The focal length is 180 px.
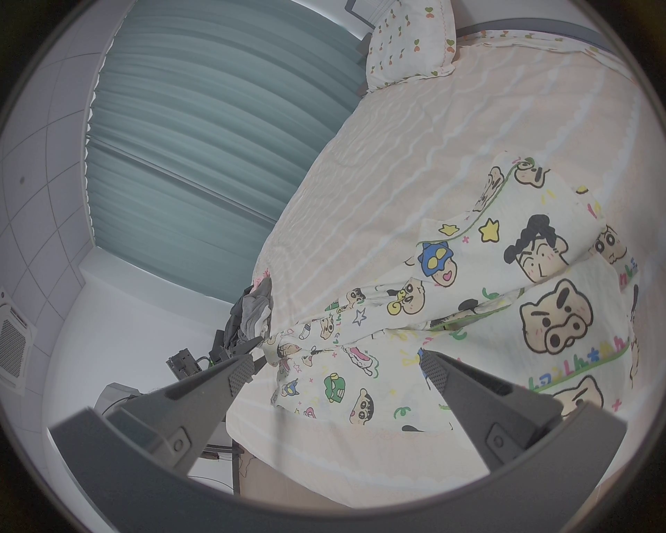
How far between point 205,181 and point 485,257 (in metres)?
1.888

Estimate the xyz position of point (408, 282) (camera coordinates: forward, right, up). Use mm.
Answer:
(182, 81, -17)

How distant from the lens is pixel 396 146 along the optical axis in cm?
34.8

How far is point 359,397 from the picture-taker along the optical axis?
7.76 inches

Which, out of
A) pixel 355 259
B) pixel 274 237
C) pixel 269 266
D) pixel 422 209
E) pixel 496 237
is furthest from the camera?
pixel 274 237

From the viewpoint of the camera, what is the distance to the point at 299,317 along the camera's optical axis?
42.3 cm

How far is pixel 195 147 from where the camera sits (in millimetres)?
1085

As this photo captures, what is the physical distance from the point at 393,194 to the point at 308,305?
296 mm

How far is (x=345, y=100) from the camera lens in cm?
104.8

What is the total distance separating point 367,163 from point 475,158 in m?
0.310

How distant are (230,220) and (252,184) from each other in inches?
17.51

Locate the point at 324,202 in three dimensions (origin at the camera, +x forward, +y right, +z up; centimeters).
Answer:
(60.6, -2.9, 22.3)

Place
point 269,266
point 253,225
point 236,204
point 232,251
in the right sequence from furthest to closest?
point 232,251 > point 253,225 > point 236,204 > point 269,266

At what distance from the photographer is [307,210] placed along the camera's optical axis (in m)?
0.762

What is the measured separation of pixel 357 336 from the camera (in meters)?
0.218

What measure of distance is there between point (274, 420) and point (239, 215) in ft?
5.550

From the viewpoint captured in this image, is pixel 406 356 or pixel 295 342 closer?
pixel 406 356

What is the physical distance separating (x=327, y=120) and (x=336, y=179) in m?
0.979

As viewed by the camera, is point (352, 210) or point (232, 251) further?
point (232, 251)

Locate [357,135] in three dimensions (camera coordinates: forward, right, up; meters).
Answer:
(0.616, 0.098, 0.526)

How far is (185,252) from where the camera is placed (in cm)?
174.2

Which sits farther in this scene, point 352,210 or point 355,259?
point 352,210

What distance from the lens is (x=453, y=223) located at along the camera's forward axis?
6.97 inches
